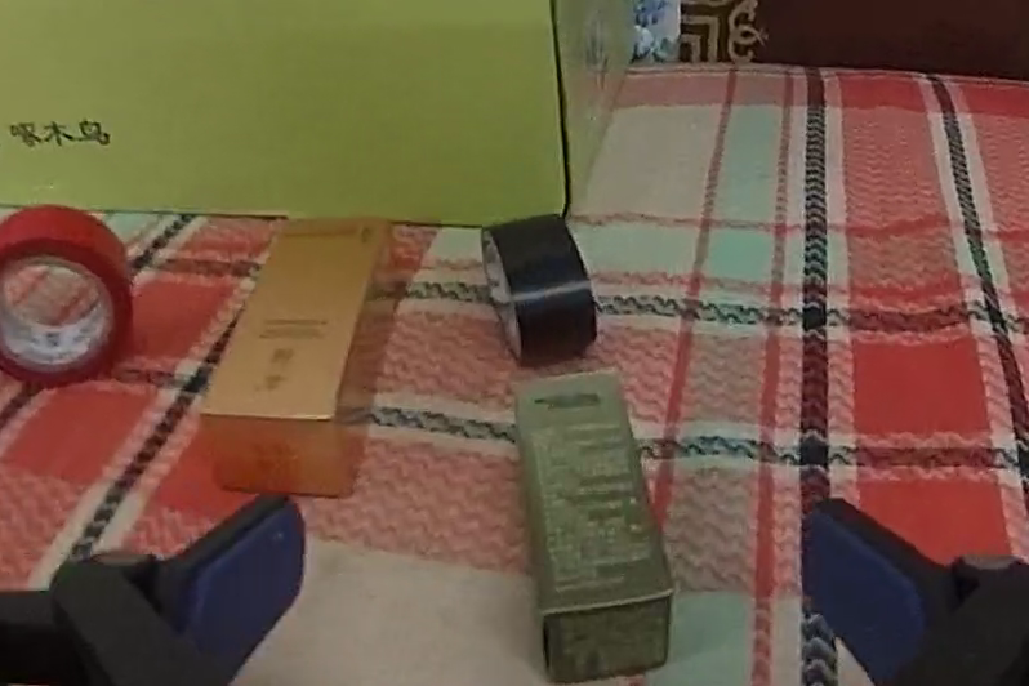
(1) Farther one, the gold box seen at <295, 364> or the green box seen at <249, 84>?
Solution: the green box
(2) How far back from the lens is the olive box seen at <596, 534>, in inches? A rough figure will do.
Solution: 6 inches
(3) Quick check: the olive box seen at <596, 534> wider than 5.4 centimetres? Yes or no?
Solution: no
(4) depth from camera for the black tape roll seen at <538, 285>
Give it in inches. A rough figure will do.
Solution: 9 inches
